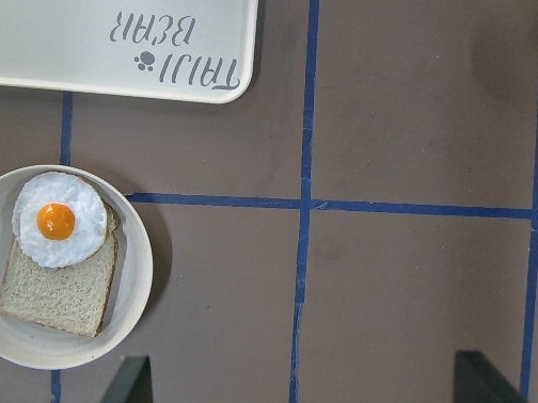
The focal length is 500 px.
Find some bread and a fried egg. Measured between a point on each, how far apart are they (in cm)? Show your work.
Bread: pixel (64, 297), depth ≈ 48.8 cm
Fried egg: pixel (60, 211), depth ≈ 47.2 cm
Difference in the image plane ≈ 8.6 cm
Depth difference = 48.8 − 47.2 = 1.6 cm
Distance = √(difference in the image plane² + depth difference²) = √(8.6² + 1.6²) = 8.7 cm
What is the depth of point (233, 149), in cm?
50.4
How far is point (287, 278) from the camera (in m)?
0.508
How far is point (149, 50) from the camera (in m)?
0.498
